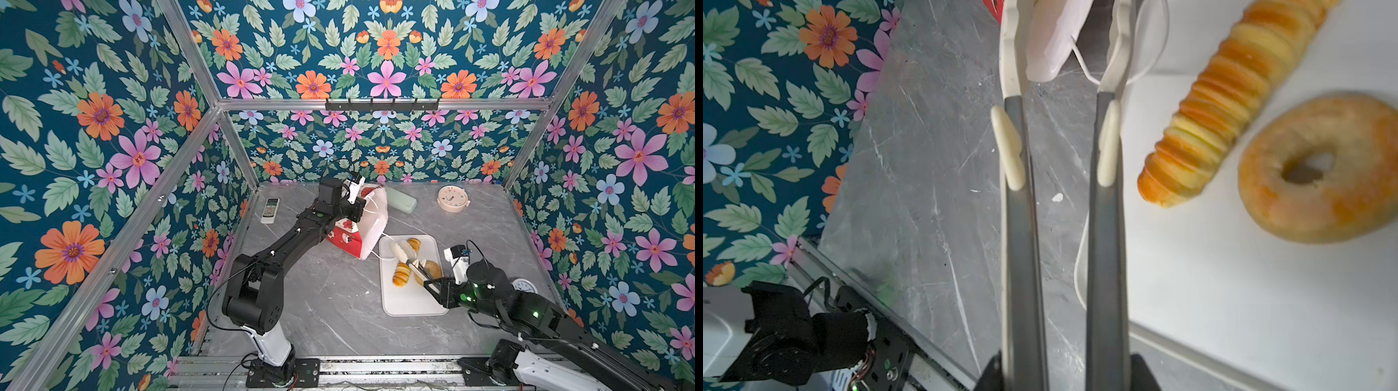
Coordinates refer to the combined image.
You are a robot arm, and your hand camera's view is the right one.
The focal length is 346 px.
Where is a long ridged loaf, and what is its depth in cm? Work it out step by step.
Pixel: (1243, 90)
Edges: (1207, 63), (1265, 106)
Span in the image = sqrt((1265 - 1207)^2 + (106 - 63)^2) = 72 px
Physical span: about 5.2 cm
Distance = focal length * physical span / span in the image = 346 * 5.2 / 72 = 25.0 cm
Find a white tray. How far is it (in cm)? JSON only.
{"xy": [1270, 330], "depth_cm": 23.4}
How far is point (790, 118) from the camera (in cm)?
62.6
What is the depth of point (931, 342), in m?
0.406
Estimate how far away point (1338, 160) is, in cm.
21.2
